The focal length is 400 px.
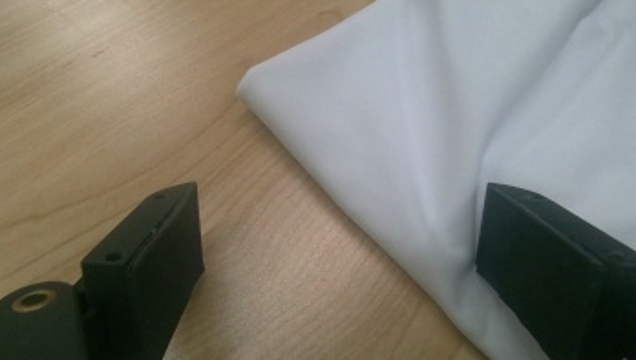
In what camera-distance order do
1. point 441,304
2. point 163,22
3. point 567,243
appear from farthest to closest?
point 163,22
point 441,304
point 567,243

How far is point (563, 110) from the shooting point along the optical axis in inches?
4.21

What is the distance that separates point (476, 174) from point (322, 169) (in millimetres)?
36

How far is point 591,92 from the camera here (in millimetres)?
111

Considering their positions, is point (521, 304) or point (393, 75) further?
point (393, 75)

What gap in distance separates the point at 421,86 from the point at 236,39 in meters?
0.08

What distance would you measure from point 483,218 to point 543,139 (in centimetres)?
3.1

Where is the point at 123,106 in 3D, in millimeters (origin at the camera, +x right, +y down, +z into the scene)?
(-65, -24, 130)

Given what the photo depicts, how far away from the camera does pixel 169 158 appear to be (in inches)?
4.74

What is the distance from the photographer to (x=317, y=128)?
101mm

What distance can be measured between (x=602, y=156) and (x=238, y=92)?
95 mm

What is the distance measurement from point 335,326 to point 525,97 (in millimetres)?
78

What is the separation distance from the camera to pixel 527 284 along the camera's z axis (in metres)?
0.07

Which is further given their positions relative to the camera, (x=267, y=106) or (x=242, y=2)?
(x=242, y=2)

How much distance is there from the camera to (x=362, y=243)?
0.11m

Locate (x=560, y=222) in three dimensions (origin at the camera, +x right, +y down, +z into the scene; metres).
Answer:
(0.043, 0.007, 0.071)

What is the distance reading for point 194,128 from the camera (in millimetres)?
126

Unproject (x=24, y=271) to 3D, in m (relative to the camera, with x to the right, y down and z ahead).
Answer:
(-0.078, 0.024, 0.101)

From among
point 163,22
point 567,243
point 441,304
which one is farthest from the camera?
point 163,22

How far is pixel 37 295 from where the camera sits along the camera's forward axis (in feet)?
0.20

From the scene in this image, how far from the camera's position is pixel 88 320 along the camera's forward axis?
0.06 m

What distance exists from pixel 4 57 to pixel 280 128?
11.5cm

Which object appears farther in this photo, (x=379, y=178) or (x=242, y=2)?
(x=242, y=2)
